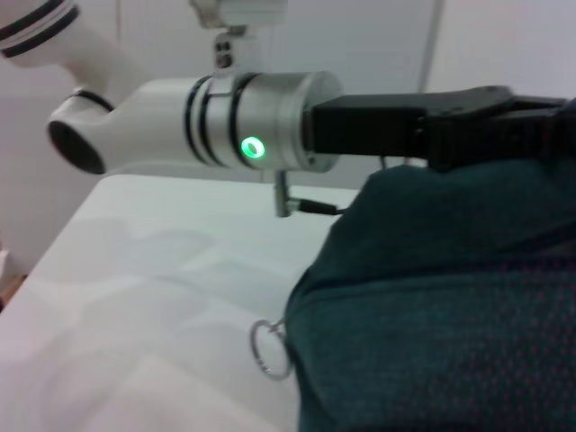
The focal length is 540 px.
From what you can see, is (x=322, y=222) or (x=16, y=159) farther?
(x=16, y=159)

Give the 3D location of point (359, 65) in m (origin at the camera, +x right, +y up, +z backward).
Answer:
(0.146, 0.343, -1.222)

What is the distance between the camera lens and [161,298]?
433mm

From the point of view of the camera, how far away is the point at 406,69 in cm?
121.8

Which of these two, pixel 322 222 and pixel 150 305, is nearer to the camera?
pixel 150 305

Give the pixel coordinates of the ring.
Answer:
(269, 349)

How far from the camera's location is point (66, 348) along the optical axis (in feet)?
1.206

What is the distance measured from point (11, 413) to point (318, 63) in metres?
1.047

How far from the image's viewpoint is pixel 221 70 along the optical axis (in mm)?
289

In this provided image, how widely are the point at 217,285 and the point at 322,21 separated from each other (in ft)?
2.905

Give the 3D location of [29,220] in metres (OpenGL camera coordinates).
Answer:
(-0.719, -0.004, -1.494)

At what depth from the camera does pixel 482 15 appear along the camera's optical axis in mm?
940

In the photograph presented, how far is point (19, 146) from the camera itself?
1.398 metres

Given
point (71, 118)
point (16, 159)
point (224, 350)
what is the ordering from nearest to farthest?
point (71, 118) → point (224, 350) → point (16, 159)

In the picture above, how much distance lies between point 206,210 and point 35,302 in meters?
0.219

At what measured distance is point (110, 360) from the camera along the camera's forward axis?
1.192 feet

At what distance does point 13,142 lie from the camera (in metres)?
1.395

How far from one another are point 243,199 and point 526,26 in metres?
0.493
